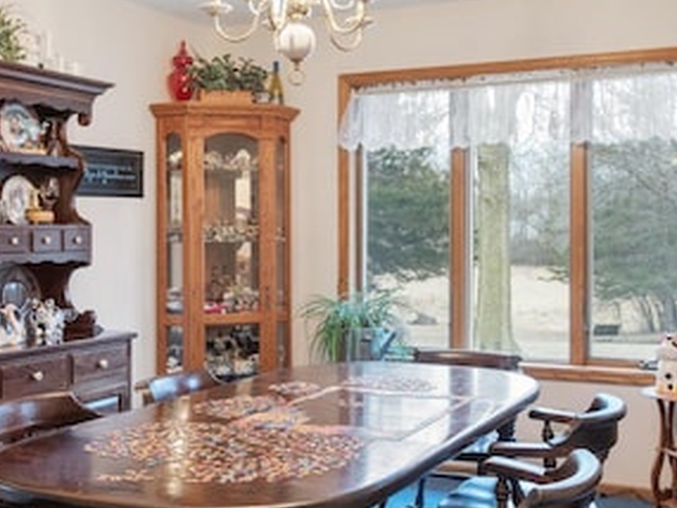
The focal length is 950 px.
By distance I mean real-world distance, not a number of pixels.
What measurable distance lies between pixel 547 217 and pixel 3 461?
346cm

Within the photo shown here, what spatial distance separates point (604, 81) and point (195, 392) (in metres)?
2.79

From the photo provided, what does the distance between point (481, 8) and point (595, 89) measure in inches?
29.8

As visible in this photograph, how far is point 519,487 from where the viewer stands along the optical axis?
112 inches

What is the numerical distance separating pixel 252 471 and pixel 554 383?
3086 mm

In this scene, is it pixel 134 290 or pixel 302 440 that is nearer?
pixel 302 440

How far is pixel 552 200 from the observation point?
511 centimetres

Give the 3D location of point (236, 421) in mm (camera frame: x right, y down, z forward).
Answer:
(-305, 499, 2815)

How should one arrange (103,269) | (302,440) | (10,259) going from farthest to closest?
(103,269) > (10,259) > (302,440)

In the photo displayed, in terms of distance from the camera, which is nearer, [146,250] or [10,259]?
[10,259]

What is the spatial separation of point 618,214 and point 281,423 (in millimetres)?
2796

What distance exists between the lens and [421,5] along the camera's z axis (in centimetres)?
524

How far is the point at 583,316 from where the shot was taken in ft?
16.5

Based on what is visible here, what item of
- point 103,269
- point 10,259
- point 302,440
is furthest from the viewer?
point 103,269

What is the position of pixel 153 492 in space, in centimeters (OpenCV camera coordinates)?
(-40, 52, 205)

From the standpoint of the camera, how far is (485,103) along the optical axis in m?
5.16

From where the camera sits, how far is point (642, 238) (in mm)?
4912

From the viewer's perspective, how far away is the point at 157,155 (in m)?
5.24

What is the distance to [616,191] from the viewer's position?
16.3ft

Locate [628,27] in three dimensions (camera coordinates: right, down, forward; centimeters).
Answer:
(146, -114, 484)

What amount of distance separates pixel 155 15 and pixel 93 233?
4.37ft

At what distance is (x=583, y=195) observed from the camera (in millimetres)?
5005
